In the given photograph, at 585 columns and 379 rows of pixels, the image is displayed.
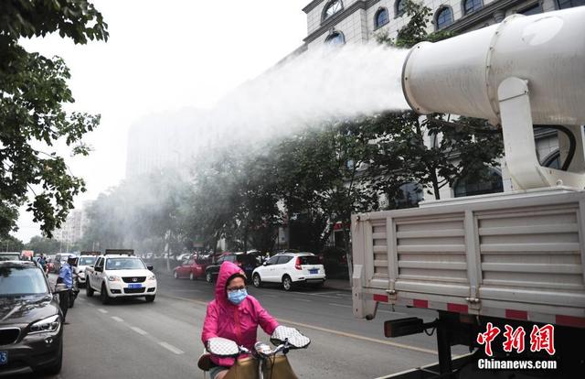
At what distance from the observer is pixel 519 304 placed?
2539 mm

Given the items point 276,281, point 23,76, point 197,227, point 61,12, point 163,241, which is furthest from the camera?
point 163,241

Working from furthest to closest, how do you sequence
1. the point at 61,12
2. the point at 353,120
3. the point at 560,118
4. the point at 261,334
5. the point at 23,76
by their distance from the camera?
the point at 353,120 → the point at 261,334 → the point at 23,76 → the point at 61,12 → the point at 560,118

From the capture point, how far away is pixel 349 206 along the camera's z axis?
17.5 m

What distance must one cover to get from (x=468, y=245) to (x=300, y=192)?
18.6 meters

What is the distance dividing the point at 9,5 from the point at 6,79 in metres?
2.27

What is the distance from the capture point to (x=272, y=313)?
10570mm

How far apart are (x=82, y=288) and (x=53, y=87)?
14602 mm

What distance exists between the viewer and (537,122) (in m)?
3.57

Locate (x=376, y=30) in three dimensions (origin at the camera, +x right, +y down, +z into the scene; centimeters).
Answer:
(545, -1034, 2600)

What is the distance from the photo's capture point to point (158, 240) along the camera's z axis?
4884cm

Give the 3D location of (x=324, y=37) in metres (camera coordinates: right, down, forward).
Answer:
(2.38, -11.10, 29.27)

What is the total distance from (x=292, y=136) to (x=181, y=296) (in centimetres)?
855

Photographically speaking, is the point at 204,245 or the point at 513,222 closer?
the point at 513,222

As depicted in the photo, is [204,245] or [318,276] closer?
[318,276]

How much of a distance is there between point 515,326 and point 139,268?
506 inches

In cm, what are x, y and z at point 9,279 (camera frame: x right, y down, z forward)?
(-457, 145, 645)

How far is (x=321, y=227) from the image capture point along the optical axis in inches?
1009

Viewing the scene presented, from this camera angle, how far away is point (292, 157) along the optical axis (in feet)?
62.7

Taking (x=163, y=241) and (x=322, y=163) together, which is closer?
(x=322, y=163)

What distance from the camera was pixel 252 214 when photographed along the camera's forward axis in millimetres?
24406

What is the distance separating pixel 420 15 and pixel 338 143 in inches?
218

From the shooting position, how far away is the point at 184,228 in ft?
99.4
